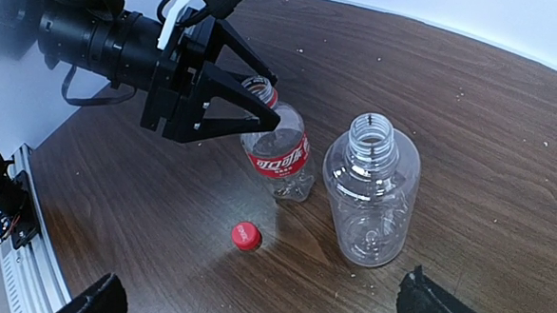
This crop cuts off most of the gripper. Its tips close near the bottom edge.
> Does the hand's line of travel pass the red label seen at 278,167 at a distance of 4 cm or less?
no
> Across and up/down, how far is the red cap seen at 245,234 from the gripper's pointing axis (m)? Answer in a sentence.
The in-plane displacement from the gripper axis to the red cap seen at 245,234 amounts to 0.015 m to the left and 0.154 m down.
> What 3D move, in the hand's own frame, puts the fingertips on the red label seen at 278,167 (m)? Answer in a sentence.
The fingertips will meet the red label seen at 278,167 after a gripper-frame move of 0.017 m to the right, 0.068 m down and 0.194 m forward.
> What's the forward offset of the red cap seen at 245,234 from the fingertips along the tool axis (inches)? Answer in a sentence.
The forward offset of the red cap seen at 245,234 from the gripper's fingertips along the gripper's axis is 7.7 in.
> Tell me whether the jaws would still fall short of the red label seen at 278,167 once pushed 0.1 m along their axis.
yes
